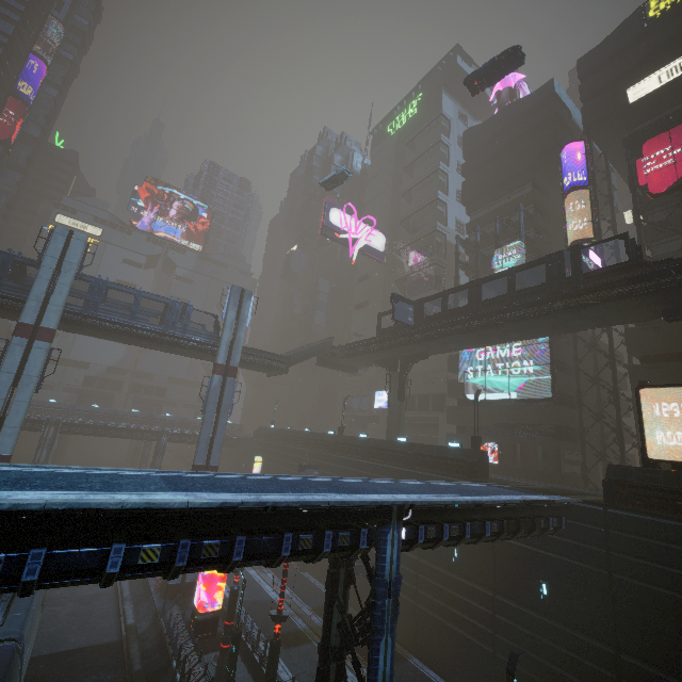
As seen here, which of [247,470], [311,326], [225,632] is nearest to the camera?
[225,632]

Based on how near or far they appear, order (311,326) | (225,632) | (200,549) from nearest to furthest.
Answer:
(200,549) → (225,632) → (311,326)

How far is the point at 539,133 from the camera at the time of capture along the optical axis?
37969 millimetres

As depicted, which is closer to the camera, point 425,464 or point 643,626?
point 643,626

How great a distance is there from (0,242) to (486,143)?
97.9m

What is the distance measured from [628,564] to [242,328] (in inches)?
1240

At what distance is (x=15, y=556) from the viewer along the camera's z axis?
6.42 meters

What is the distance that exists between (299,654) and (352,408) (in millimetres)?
40398

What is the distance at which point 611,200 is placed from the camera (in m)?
34.6

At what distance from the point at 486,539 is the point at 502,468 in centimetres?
2005

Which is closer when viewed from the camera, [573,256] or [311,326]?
[573,256]

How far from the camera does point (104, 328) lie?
28.6 meters

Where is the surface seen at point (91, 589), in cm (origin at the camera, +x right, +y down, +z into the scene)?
(-2150, 2141, 2934)

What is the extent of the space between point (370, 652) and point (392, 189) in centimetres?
7064

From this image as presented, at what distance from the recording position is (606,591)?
53.6 feet

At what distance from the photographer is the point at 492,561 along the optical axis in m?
20.9

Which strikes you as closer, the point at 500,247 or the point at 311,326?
the point at 500,247

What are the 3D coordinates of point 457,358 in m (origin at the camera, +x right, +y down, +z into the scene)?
(13.56, 2.04, 39.62)

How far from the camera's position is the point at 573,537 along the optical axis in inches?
698

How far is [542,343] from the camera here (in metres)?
31.8

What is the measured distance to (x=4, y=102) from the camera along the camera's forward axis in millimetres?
71250

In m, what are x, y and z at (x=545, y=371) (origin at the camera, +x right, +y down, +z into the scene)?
(18.57, 2.76, 31.03)

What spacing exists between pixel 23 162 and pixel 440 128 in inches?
3513
